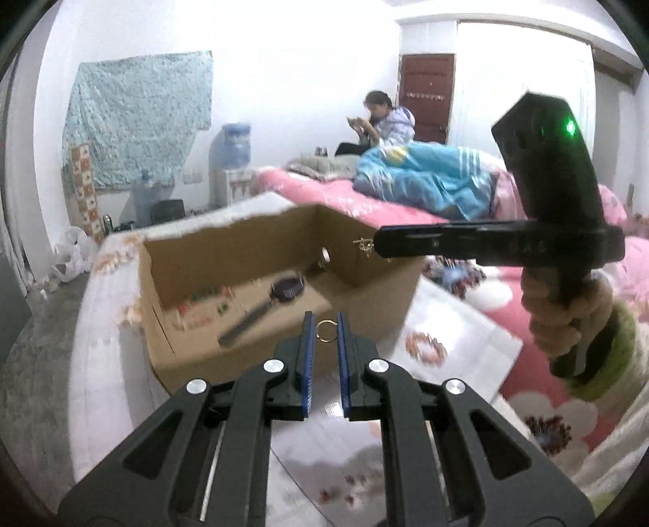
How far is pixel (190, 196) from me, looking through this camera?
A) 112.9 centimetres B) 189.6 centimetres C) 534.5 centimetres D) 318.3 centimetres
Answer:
B
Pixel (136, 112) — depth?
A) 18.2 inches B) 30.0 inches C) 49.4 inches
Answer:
C
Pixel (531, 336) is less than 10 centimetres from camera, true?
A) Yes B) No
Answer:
B
